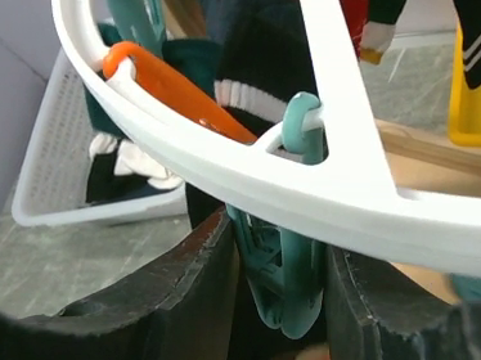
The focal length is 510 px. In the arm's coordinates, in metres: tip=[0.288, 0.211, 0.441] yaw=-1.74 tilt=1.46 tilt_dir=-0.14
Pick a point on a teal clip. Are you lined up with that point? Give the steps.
Teal clip: at (283, 261)
Spot straight below the gripper: (280, 219)
Gap right in the picture ~ 0.005 m
Gap up in the picture ~ -0.017 m
Picture right, in the arm's axes = (cos(yaw), sin(yaw)) = (cos(-1.74), sin(-1.74)) = (-0.168, -0.986)
Picture up, in the arm's axes = (-sin(yaw), cos(yaw)) = (0.986, -0.168)
Move = gap right * picture right + gap up * picture up = 0.005 * (-0.168, -0.986) + (-0.017) * (0.986, -0.168) = (-0.018, -0.002) m
New position = tip + move = (0.288, 0.211) + (-0.018, -0.002) = (0.270, 0.209) m
Length of the move = sqrt((-0.018)**2 + (-0.002)**2) = 0.018 m
Lined up (within 0.02 m)? 0.018 < 0.02, so yes
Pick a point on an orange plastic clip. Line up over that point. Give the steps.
Orange plastic clip: at (157, 76)
Spot straight below the gripper: (280, 219)
Gap right in the picture ~ -0.022 m
Gap up in the picture ~ 0.028 m
Picture right, in the arm's axes = (cos(yaw), sin(yaw)) = (cos(-1.74), sin(-1.74)) = (-0.168, -0.986)
Picture up, in the arm's axes = (-sin(yaw), cos(yaw)) = (0.986, -0.168)
Move = gap right * picture right + gap up * picture up = -0.022 * (-0.168, -0.986) + 0.028 * (0.986, -0.168) = (0.031, 0.017) m
New position = tip + move = (0.288, 0.211) + (0.031, 0.017) = (0.319, 0.228) m
Length of the move = sqrt(0.031**2 + 0.017**2) = 0.035 m
Already lined up (within 0.02 m)? 0.035 >= 0.02, so no
